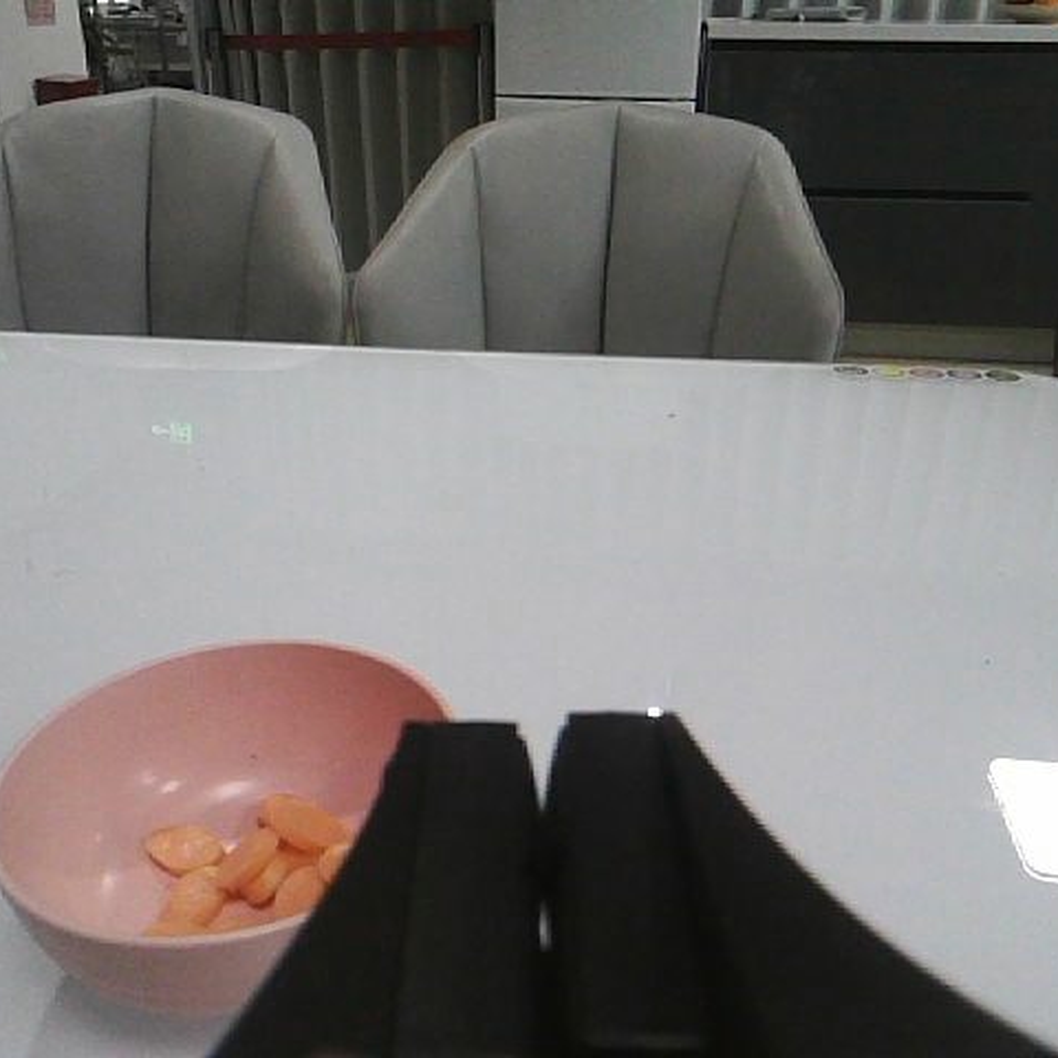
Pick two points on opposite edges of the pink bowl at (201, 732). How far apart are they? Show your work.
Physical span ≈ 12.5 cm
Edges: (66, 968), (293, 642)
Span in pixels = √((293 − 66)² + (968 − 642)²) = 397 px
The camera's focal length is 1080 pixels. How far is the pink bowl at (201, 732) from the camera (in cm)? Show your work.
Depth = focal length × physical span / span in pixels = 1080 × 12.5 / 397 = 34.0 cm
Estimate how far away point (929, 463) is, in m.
0.679
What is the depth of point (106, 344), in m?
0.894
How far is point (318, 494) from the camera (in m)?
0.633
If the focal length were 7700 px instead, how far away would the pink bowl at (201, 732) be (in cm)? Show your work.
Depth = focal length × physical span / span in pixels = 7700 × 12.5 / 397 = 242.4 cm
